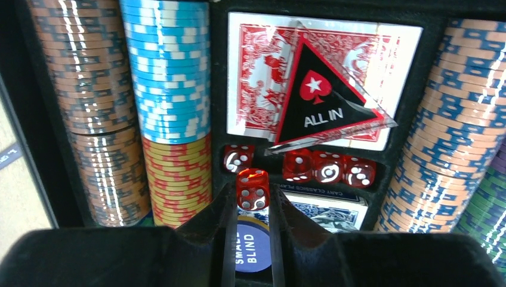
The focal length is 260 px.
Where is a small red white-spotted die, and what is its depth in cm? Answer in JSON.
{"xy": [237, 158], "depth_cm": 16.1}
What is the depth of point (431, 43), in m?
0.12
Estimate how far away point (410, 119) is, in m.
0.14
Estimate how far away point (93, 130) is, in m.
0.14
